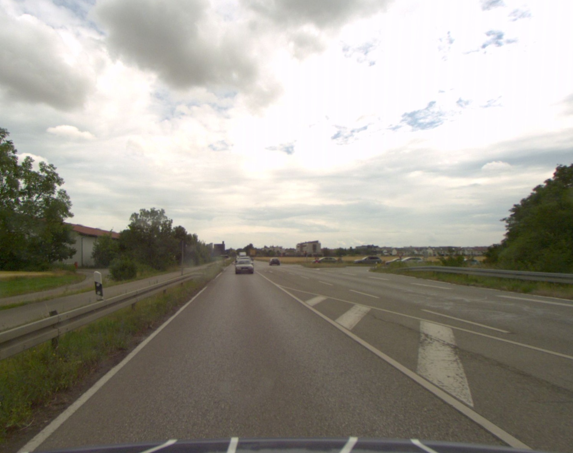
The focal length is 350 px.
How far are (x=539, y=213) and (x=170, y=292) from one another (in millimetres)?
20196

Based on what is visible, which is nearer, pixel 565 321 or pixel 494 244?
pixel 565 321

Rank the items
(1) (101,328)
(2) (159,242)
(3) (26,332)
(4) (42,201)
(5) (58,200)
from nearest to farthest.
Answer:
1. (1) (101,328)
2. (3) (26,332)
3. (4) (42,201)
4. (5) (58,200)
5. (2) (159,242)

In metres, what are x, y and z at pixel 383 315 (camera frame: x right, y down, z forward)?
(2.54, 2.43, 9.84)

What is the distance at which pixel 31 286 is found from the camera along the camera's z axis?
84.1 ft

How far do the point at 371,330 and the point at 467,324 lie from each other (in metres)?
2.30

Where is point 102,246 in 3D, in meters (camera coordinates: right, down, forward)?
(-33.42, 3.55, 58.86)

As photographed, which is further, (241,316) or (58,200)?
(58,200)

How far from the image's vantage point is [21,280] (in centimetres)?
2948

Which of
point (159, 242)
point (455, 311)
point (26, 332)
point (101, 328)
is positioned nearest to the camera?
point (101, 328)

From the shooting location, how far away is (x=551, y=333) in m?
7.58

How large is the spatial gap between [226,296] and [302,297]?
3.31 metres

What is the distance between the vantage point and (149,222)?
1794 inches

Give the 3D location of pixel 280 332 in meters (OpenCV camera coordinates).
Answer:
(-0.18, 2.33, 7.56)

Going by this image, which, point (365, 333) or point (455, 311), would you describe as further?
point (455, 311)

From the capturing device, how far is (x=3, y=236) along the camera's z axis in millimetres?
11331

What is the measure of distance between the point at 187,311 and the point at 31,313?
5.69 metres

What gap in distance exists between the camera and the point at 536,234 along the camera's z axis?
21.4 metres

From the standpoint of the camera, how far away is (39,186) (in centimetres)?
1251

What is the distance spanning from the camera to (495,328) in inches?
318

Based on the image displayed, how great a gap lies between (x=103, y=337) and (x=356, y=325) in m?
5.58

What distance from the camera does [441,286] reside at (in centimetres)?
1778

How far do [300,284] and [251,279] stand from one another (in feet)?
20.9
